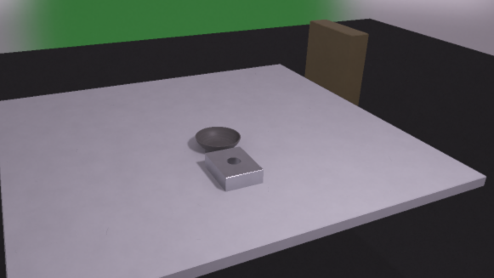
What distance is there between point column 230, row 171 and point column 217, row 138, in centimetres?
23.5
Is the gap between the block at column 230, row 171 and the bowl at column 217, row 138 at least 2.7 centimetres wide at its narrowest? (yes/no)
no
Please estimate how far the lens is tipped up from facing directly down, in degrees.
63
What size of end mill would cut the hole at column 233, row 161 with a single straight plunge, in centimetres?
3.5
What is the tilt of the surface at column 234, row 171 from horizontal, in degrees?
1
